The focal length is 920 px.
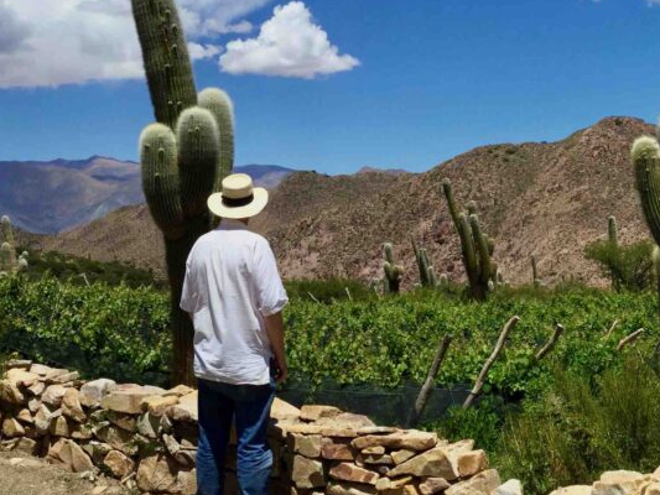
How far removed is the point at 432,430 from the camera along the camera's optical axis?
244 inches

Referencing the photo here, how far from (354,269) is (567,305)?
47.0 meters

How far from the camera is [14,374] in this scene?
7.84 m

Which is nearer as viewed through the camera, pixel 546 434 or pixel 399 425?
pixel 546 434

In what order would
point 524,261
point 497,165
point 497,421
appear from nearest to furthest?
point 497,421
point 524,261
point 497,165

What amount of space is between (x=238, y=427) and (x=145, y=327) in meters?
4.12

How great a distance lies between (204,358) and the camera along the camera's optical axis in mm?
5239

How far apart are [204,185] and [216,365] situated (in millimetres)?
2624

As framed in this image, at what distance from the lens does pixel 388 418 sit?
21.1 feet

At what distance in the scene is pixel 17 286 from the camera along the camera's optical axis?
11.5 meters

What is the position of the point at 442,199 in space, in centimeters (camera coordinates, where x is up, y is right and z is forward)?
(321, 759, 6247)

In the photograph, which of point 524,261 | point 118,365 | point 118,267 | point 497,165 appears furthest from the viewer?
point 497,165

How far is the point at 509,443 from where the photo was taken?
18.5 feet

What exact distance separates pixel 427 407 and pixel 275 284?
185 centimetres

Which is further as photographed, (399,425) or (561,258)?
(561,258)

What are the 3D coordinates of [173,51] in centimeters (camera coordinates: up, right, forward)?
(169, -134, 792)

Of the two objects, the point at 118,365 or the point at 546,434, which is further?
the point at 118,365

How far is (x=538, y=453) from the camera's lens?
5.24 m

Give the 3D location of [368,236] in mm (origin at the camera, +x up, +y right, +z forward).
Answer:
(724, 2634, 63594)

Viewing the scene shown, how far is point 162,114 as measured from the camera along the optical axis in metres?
7.99

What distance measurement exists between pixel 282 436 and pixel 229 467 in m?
0.48

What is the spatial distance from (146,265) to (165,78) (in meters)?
58.0

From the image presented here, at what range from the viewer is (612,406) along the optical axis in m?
5.25
